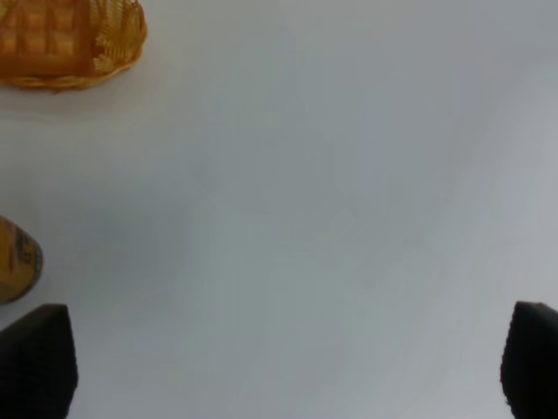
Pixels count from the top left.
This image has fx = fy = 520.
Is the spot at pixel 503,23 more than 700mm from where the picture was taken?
No.
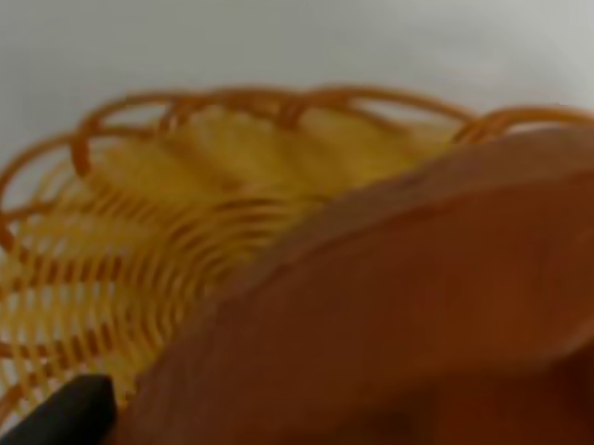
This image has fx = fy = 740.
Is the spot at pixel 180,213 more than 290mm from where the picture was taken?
No.
